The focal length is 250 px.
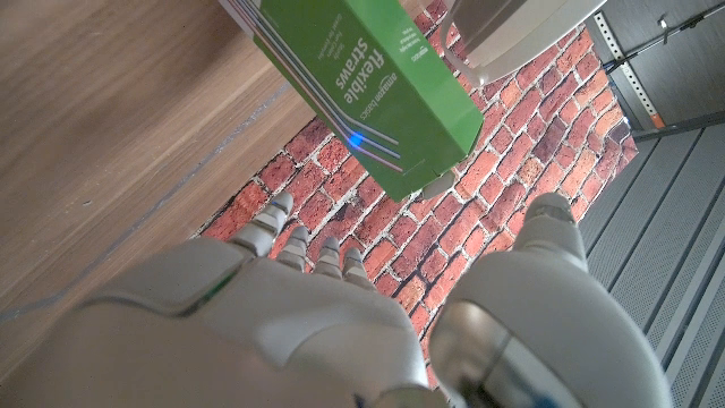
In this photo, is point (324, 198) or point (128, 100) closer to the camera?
point (128, 100)

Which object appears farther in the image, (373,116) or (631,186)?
(631,186)

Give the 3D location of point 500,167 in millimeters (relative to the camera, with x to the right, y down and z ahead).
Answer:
(420, -133, 792)

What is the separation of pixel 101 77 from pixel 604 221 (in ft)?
7.31

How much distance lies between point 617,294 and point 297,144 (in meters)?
1.72

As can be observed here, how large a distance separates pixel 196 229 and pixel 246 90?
1.320 ft

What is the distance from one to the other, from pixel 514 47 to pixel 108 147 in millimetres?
362

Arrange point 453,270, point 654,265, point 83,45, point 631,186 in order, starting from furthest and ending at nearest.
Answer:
1. point 631,186
2. point 654,265
3. point 453,270
4. point 83,45

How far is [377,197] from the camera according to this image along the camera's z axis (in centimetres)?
70.2

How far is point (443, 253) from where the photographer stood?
74.2cm

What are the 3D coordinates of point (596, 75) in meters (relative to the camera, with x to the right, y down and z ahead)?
(0.827, -0.458, 0.906)

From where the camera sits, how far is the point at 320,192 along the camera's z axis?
66.1 cm

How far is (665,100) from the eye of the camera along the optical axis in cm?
167.6

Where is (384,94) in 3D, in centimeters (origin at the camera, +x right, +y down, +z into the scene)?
(1.2, -7.1, 16.4)

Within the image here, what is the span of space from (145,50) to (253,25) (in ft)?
0.24

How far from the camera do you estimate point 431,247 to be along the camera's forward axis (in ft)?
2.40

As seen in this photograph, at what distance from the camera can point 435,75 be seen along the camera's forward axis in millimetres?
168

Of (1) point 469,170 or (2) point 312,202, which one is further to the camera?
(1) point 469,170

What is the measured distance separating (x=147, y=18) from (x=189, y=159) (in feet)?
0.63

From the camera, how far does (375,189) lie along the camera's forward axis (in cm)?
70.1

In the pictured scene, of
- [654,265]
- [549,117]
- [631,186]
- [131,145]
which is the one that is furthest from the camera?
[631,186]

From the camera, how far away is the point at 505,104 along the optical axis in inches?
32.12

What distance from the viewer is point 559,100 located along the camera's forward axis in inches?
34.49
